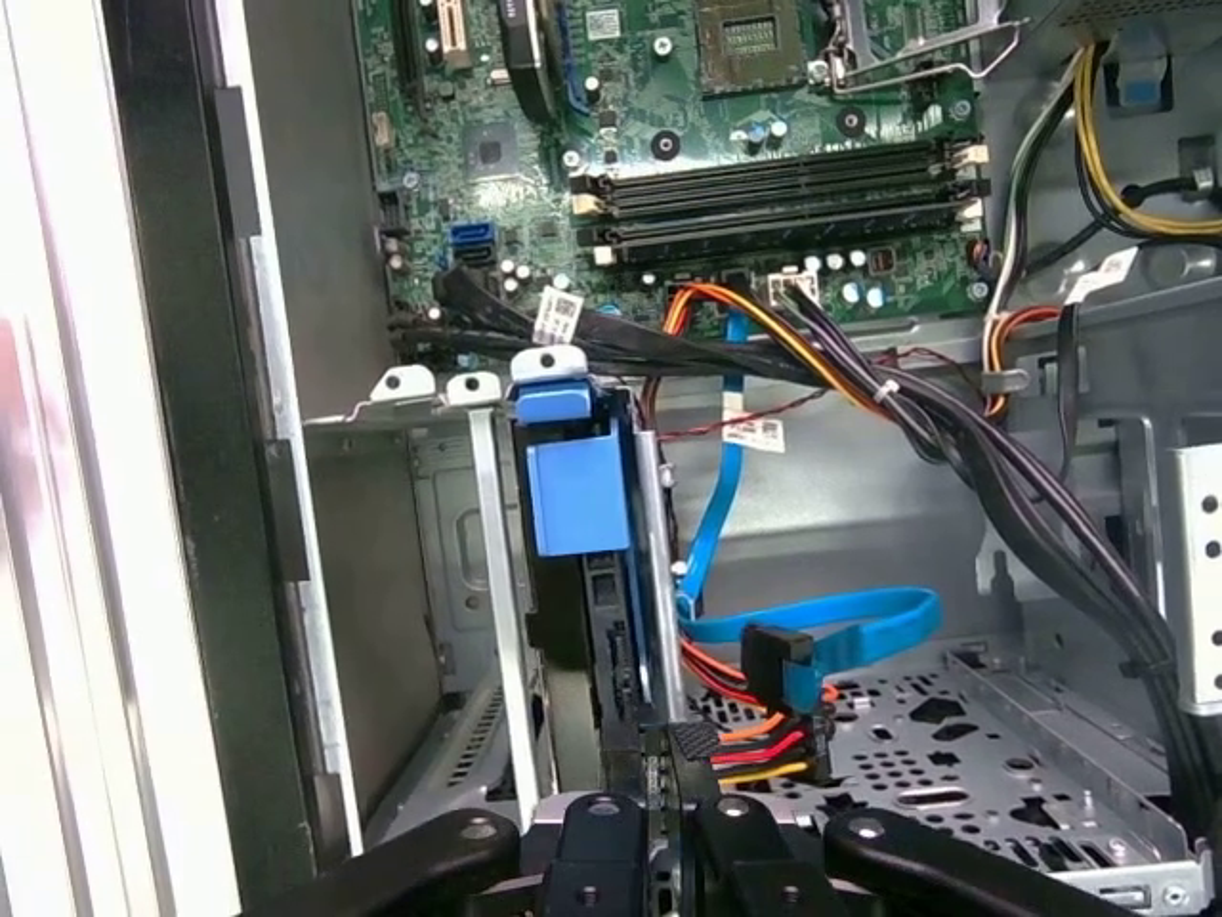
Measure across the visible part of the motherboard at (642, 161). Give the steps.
Physical span ≈ 23.9 cm
Opposite edges: (375, 161), (980, 161)
Span in pixels = 980 − 375 = 605 px
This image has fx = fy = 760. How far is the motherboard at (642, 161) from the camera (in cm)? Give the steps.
Depth = focal length × physical span / span in pixels = 760 × 23.9 / 605 = 30.0 cm
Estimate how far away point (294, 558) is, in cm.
16.7
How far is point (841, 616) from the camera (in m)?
0.217
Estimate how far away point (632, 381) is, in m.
0.271
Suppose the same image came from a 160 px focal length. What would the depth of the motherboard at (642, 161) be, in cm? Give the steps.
Depth = focal length × physical span / span in pixels = 160 × 23.9 / 605 = 6.3 cm
